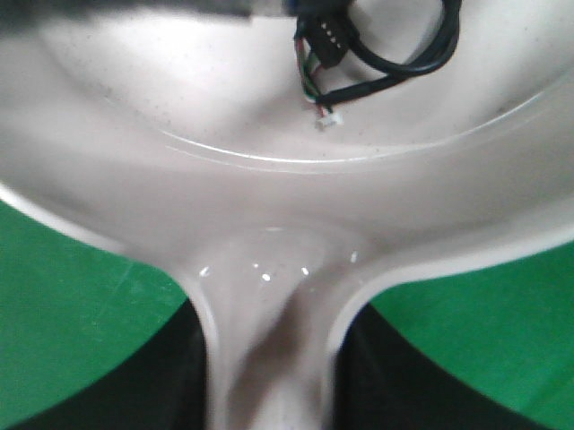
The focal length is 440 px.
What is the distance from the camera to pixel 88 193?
0.13 metres

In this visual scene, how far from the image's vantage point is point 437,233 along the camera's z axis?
119 mm

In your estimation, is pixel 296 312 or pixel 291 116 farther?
pixel 291 116

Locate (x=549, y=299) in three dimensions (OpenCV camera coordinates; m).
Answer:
(0.108, 0.041, 0.176)

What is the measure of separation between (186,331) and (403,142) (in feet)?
0.30

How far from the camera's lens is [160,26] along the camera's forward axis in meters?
0.15

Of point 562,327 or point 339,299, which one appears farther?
point 562,327

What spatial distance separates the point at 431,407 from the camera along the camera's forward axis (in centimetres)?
6.5

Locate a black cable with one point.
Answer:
[392, 67]

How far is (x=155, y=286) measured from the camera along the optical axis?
20.6cm

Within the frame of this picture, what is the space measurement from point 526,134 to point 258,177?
8.3 centimetres

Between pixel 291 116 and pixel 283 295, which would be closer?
pixel 283 295

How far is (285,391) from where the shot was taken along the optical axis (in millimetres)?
92

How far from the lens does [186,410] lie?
0.06 m

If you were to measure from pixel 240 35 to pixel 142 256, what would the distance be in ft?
0.26

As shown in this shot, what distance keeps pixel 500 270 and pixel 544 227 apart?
0.06m

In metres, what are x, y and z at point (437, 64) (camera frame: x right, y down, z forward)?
(0.049, -0.039, 0.135)

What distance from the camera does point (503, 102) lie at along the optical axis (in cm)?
14.0
